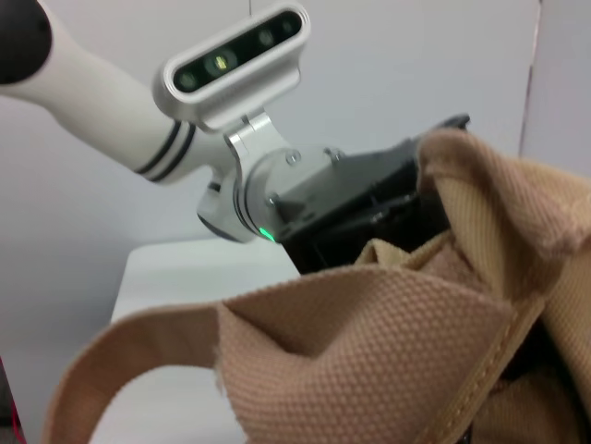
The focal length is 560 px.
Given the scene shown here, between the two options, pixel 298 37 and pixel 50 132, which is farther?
pixel 50 132

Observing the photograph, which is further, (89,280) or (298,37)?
(89,280)

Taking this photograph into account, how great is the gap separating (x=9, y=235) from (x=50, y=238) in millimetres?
50

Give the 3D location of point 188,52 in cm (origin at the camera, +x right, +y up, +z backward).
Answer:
(-4.8, 7.3, -23.9)

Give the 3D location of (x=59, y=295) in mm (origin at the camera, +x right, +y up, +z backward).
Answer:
(-338, -101, -788)

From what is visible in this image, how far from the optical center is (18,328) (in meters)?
0.806

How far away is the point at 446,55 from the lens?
29.68 inches

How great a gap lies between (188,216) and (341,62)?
0.290m

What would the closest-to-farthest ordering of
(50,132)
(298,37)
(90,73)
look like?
(298,37), (90,73), (50,132)

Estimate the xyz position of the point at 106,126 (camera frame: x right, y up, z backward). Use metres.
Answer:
(-0.123, 0.061, -0.354)

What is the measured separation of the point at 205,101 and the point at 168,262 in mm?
514

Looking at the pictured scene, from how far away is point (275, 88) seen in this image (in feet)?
0.867

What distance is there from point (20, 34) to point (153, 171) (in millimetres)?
116

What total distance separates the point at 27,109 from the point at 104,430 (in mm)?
400

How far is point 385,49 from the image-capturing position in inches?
29.11

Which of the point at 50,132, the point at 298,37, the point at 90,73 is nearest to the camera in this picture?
the point at 298,37

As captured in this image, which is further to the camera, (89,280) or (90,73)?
(89,280)

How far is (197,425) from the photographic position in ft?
1.538

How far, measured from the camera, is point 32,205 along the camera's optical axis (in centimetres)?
72.5

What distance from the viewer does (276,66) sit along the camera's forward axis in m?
0.253

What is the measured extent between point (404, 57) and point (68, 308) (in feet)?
1.900

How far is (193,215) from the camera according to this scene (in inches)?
30.07

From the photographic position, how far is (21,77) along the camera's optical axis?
1.033 ft
